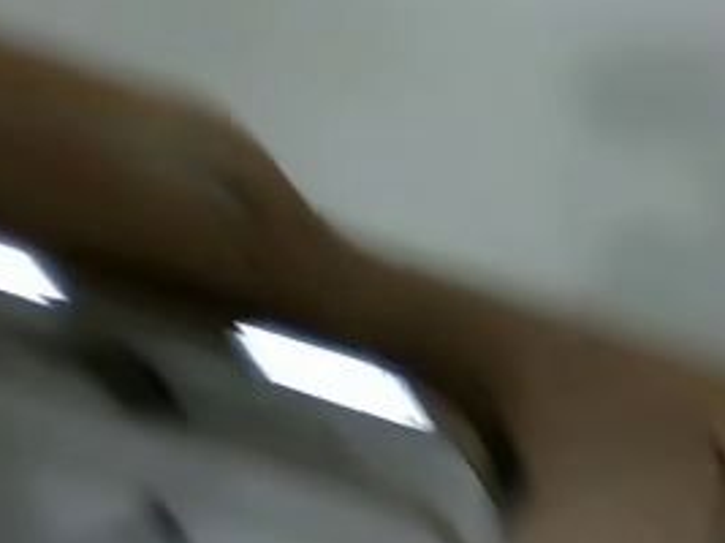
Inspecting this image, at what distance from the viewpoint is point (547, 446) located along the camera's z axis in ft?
4.664

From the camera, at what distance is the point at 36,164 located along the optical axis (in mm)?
1443

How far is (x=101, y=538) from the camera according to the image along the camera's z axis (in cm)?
82.7

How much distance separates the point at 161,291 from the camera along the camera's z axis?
56.90 inches

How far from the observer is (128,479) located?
0.833 meters

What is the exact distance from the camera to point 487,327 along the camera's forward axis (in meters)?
1.414

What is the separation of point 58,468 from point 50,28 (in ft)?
1.296

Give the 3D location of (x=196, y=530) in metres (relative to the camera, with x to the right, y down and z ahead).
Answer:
(-0.082, 0.128, 0.823)

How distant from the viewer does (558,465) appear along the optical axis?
4.668 feet

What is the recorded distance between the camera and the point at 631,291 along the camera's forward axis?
47.5 cm

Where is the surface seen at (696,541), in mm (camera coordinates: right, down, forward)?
(285, 231, 1418)

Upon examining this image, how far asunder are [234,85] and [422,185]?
0.203 ft

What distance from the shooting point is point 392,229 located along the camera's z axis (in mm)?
482

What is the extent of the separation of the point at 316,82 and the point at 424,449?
0.519 meters

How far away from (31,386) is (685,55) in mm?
508

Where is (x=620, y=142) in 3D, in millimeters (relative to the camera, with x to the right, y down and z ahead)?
(73, -37, 467)
